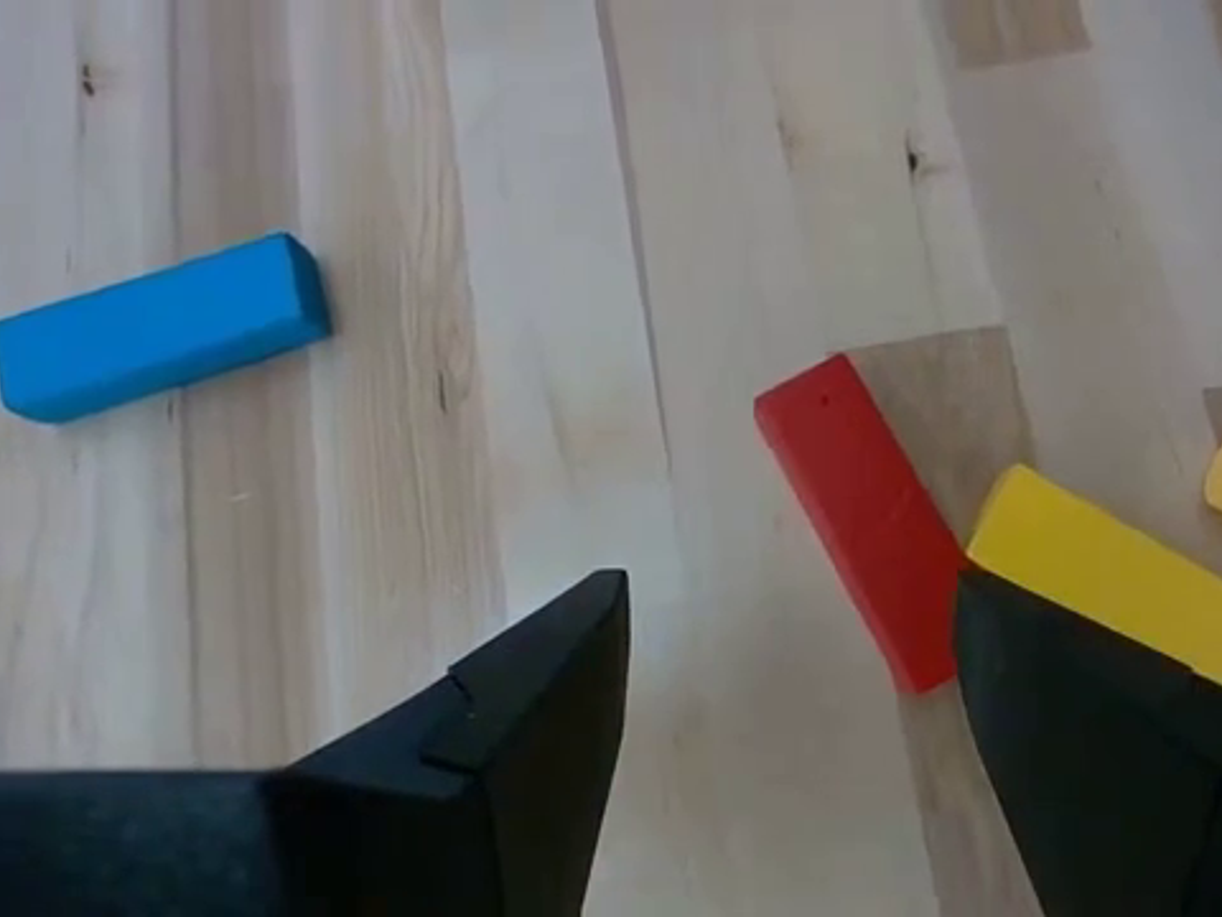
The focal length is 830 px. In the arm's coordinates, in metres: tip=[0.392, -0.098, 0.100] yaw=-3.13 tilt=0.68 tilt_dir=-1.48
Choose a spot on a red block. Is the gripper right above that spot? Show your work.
Red block: at (859, 520)
Spot straight below the gripper: (789, 669)
Error right in the image: about 0.015 m
Error up in the image: about 0.031 m
Image right, in the arm's axes = (cos(yaw), sin(yaw)) = (cos(-3.13), sin(-3.13)) = (-1.000, -0.012)
Image up, in the arm's axes = (-sin(yaw), cos(yaw)) = (0.012, -1.000)
Move = error right * image right + error up * image up = 0.015 * (-1.000, -0.012) + 0.031 * (0.012, -1.000) = (-0.015, -0.031) m
Goal = tip + move = (0.392, -0.098) + (-0.015, -0.031) = (0.377, -0.129) m
Distance to move = sqrt((-0.015)^2 + (-0.031)^2) = 0.034 m
Lined up (within 0.02 m)? 0.034 >= 0.02, so no
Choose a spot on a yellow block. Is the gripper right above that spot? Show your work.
Yellow block: at (1141, 592)
Spot straight below the gripper: (789, 669)
Error right in the image: about 0.076 m
Error up in the image: about 0.014 m
Image right, in the arm's axes = (cos(yaw), sin(yaw)) = (cos(-3.13), sin(-3.13)) = (-1.000, -0.012)
Image up, in the arm's axes = (-sin(yaw), cos(yaw)) = (0.012, -1.000)
Move = error right * image right + error up * image up = 0.076 * (-1.000, -0.012) + 0.014 * (0.012, -1.000) = (-0.076, -0.015) m
Goal = tip + move = (0.392, -0.098) + (-0.076, -0.015) = (0.316, -0.113) m
Distance to move = sqrt((-0.076)^2 + (-0.015)^2) = 0.077 m
Lined up (within 0.02 m)? 0.077 >= 0.02, so no
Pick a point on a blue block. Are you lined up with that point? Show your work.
Blue block: at (154, 324)
Spot straight below the gripper: (789, 669)
Error right in the image: about -0.152 m
Error up in the image: about 0.080 m
Image right, in the arm's axes = (cos(yaw), sin(yaw)) = (cos(-3.13), sin(-3.13)) = (-1.000, -0.012)
Image up, in the arm's axes = (-sin(yaw), cos(yaw)) = (0.012, -1.000)
Move = error right * image right + error up * image up = -0.152 * (-1.000, -0.012) + 0.080 * (0.012, -1.000) = (0.153, -0.078) m
Goal = tip + move = (0.392, -0.098) + (0.153, -0.078) = (0.545, -0.176) m
Distance to move = sqrt(0.153^2 + (-0.078)^2) = 0.172 m
Lined up (within 0.02 m)? 0.172 >= 0.02, so no
